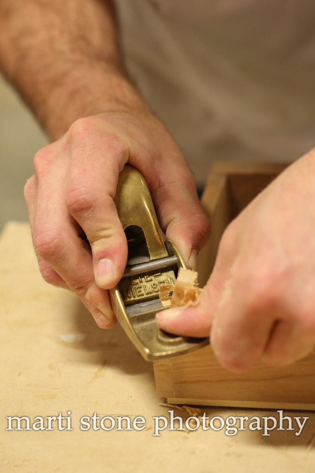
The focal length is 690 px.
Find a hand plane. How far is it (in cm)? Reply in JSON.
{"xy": [146, 272], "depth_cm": 36.6}
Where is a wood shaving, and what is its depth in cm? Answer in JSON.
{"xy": [181, 290], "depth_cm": 33.8}
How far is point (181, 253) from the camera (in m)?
0.38
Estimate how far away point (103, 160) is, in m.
0.37
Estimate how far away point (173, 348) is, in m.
0.32
